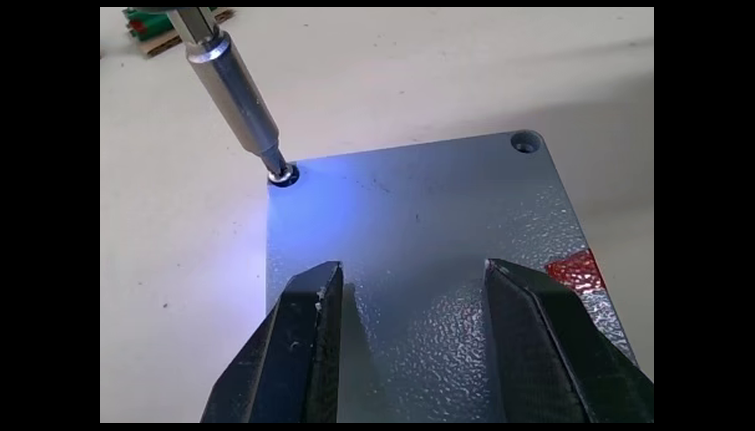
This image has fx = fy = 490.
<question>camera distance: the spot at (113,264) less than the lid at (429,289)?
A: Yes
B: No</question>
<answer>B: No</answer>
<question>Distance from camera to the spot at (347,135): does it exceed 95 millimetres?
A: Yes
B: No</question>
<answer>A: Yes</answer>
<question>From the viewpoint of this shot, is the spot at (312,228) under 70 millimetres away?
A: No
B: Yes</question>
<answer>A: No</answer>
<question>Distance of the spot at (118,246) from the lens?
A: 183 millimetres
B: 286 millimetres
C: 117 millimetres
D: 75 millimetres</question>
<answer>A: 183 millimetres</answer>
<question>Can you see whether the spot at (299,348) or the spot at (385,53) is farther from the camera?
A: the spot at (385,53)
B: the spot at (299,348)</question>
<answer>A: the spot at (385,53)</answer>
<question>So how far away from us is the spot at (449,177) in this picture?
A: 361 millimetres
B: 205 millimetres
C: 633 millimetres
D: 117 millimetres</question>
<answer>D: 117 millimetres</answer>
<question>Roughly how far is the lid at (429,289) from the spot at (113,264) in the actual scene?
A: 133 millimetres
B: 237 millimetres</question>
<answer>A: 133 millimetres</answer>
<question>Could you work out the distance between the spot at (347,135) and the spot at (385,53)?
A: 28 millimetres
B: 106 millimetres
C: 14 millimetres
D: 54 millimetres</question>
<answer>D: 54 millimetres</answer>
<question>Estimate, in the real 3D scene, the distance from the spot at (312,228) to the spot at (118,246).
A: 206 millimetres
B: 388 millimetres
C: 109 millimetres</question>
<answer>C: 109 millimetres</answer>
